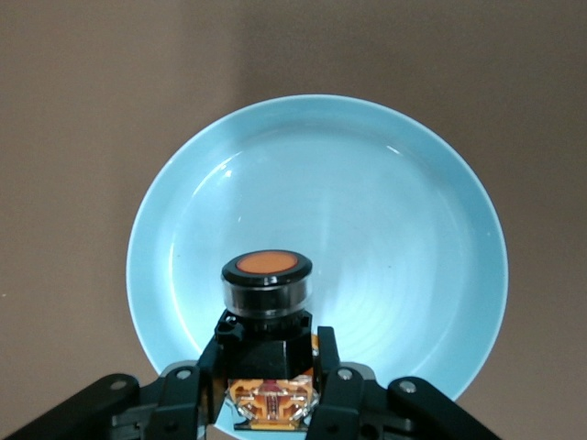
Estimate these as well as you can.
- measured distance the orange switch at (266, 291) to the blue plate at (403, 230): 88 mm
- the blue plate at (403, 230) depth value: 179 mm
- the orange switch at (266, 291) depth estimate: 122 mm
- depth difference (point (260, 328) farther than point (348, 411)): 36 mm
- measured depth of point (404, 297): 187 mm
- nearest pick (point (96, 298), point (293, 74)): Point (293, 74)
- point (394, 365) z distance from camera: 194 mm
